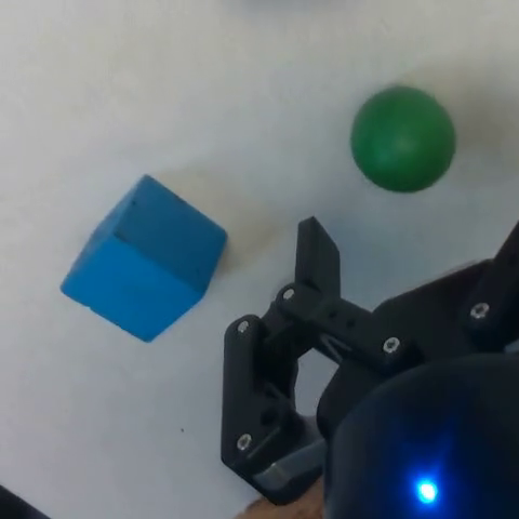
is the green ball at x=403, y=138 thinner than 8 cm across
yep

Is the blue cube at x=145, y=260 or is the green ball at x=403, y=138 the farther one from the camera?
the blue cube

